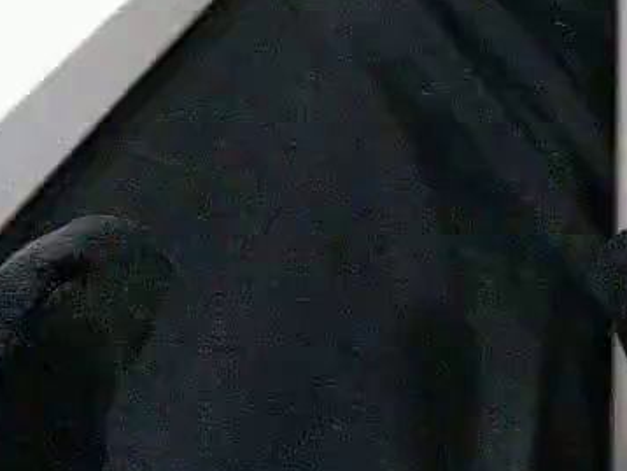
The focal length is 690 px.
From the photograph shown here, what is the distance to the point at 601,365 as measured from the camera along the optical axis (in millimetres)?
196

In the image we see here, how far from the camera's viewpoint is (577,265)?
0.22 metres

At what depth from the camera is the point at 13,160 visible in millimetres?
226

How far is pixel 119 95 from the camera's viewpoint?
0.27 meters

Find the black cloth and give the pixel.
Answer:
[344,179]
